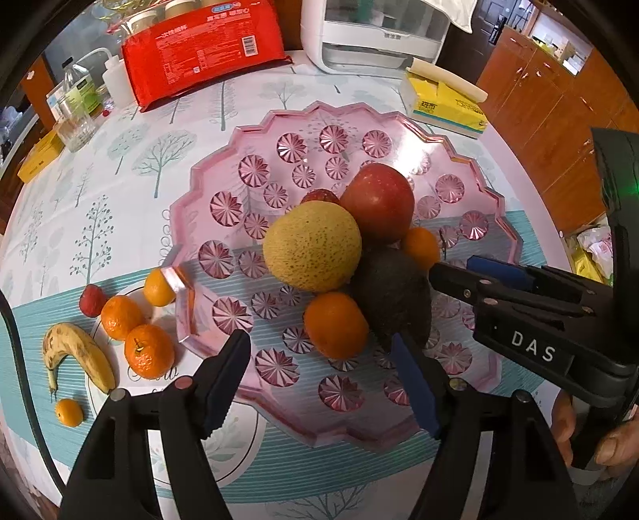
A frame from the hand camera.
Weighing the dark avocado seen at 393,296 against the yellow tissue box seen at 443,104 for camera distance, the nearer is the dark avocado.
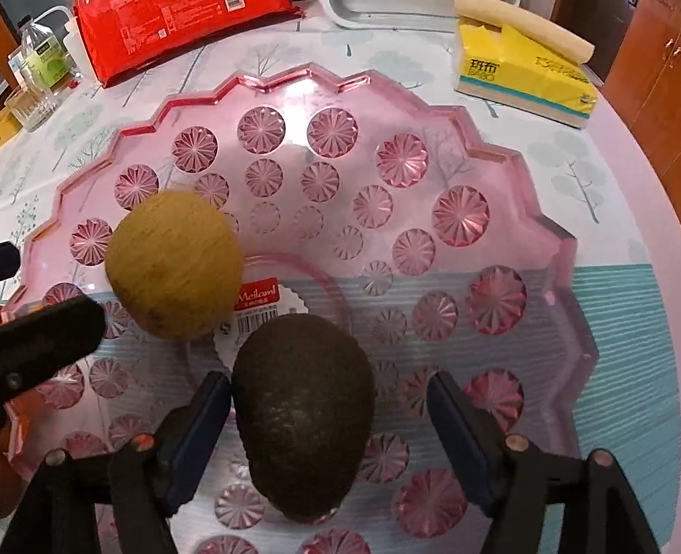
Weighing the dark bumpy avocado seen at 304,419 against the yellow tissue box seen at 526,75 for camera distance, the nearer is the dark bumpy avocado.
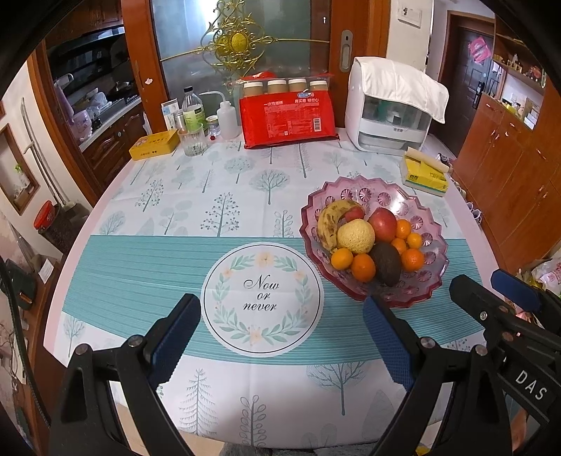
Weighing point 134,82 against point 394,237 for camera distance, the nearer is point 394,237.
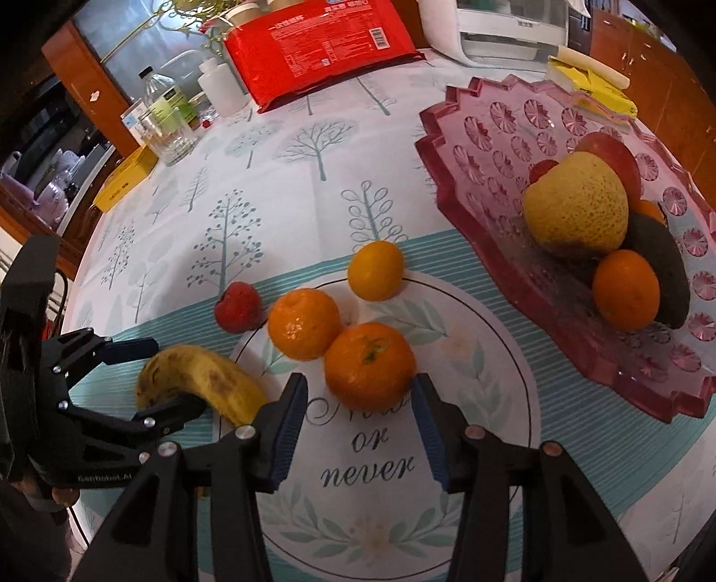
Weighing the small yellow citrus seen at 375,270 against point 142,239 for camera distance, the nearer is the small yellow citrus seen at 375,270.
